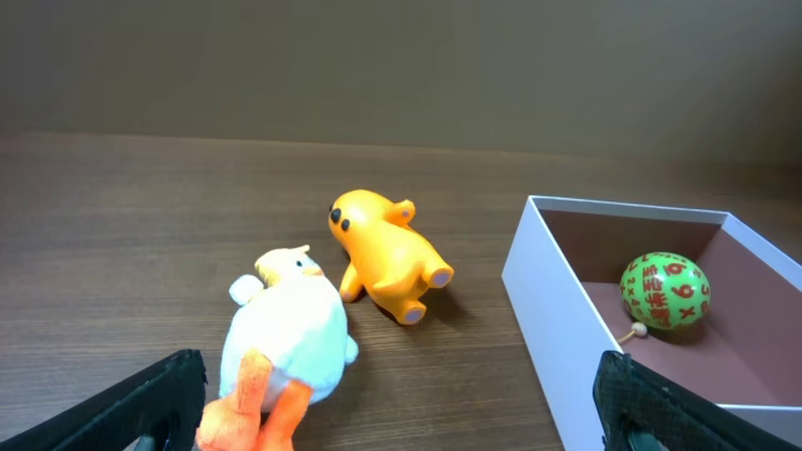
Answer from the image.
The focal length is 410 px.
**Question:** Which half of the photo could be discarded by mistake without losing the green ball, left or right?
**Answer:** Left.

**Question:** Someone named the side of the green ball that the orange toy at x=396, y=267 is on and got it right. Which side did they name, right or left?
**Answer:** Left.

